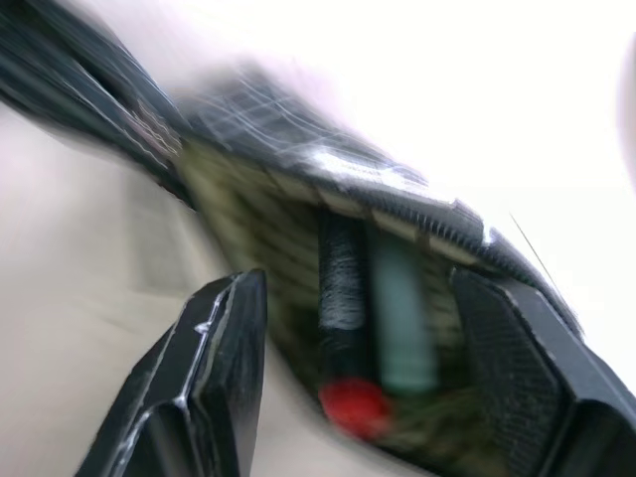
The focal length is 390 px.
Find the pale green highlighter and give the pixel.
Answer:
(403,319)

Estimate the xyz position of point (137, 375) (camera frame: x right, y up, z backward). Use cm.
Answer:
(-2.8, -2.2, -6.1)

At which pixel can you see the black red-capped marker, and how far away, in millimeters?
[343, 298], 109 millimeters

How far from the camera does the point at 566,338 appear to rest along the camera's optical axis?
0.06 metres

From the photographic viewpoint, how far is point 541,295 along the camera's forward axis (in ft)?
0.24

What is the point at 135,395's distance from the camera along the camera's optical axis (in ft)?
0.19

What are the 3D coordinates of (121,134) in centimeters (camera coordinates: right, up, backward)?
(-5.1, 2.8, -10.4)

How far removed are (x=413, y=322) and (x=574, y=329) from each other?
4.8 cm

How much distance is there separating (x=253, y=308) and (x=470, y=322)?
0.162ft

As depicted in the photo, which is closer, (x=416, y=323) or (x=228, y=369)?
(x=228, y=369)

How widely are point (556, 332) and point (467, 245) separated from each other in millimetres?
24

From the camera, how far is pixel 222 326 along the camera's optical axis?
6.9cm

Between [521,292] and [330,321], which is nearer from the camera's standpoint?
[521,292]

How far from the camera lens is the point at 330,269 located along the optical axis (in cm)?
11.3

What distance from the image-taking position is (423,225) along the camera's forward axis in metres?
0.09

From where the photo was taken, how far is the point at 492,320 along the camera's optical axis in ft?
0.25

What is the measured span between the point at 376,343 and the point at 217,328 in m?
0.05

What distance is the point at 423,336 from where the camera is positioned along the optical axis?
0.361ft
